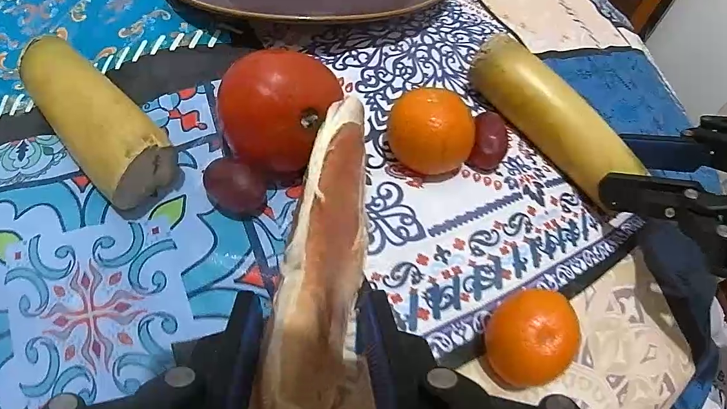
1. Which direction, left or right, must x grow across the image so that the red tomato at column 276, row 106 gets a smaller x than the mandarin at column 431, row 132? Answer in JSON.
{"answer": "right"}
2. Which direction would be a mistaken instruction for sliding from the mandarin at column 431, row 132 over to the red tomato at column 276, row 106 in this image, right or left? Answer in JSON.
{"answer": "right"}
